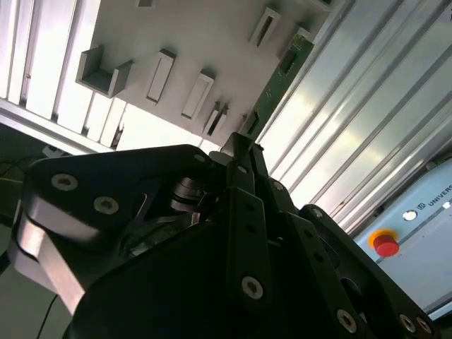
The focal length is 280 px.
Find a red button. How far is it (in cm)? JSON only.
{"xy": [385, 244], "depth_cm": 36.1}
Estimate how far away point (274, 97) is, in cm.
16.3
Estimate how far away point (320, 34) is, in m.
0.286
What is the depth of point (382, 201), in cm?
38.7
